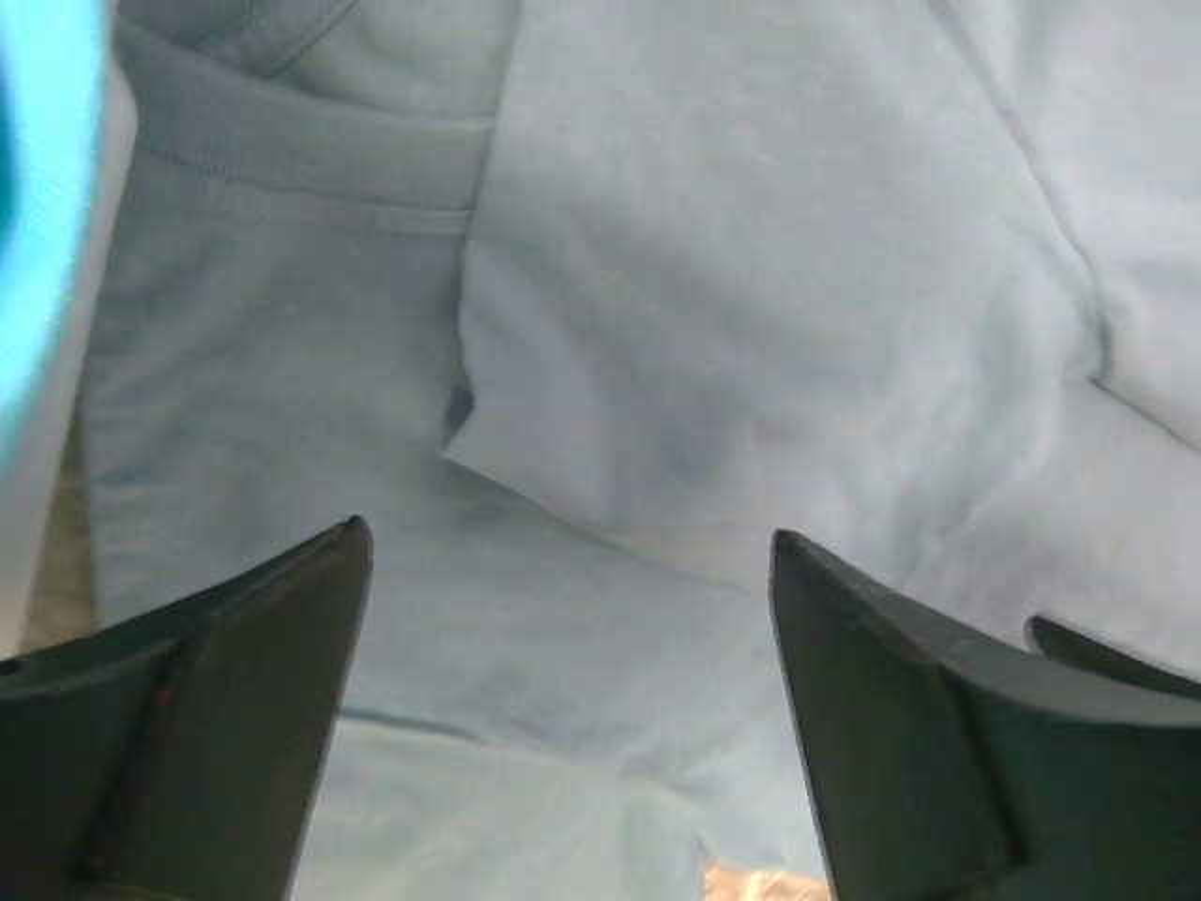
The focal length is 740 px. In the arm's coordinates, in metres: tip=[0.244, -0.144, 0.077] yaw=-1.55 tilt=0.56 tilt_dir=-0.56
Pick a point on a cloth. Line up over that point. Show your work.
Cloth: pixel (563, 425)
Where the gripper would land: (504, 427)
Error right in the image ≈ 0.017 m
Error up in the image ≈ -0.001 m
Image right, in the arm's axes = (cos(yaw), sin(yaw)) = (cos(-1.55), sin(-1.55)) = (0.021, -1.000)
Image up, in the arm's axes = (-sin(yaw), cos(yaw)) = (1.000, 0.021)
Move = error right * image right + error up * image up = 0.017 * (0.021, -1.000) + (-0.001) * (1.000, 0.021) = (-0.001, -0.017) m
Goal = tip + move = (0.244, -0.144) + (-0.001, -0.017) = (0.243, -0.161) m
Distance to move = sqrt((-0.001)^2 + (-0.017)^2) = 0.017 m
Lined up to begin with (within 0.02 m)? 0.017 < 0.02, so yes
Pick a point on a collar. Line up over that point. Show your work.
Collar: pixel (280, 158)
Where the gripper would land: (504, 427)
Error right in the image ≈ -0.048 m
Error up in the image ≈ 0.071 m
Image right, in the arm's axes = (cos(yaw), sin(yaw)) = (cos(-1.55), sin(-1.55)) = (0.021, -1.000)
Image up, in the arm's axes = (-sin(yaw), cos(yaw)) = (1.000, 0.021)
Move = error right * image right + error up * image up = -0.048 * (0.021, -1.000) + 0.071 * (1.000, 0.021) = (0.070, 0.049) m
Goal = tip + move = (0.244, -0.144) + (0.070, 0.049) = (0.314, -0.095) m
Distance to move = sqrt(0.070^2 + 0.049^2) = 0.085 m
Lined up to begin with (within 0.02 m)? 0.085 >= 0.02, so no
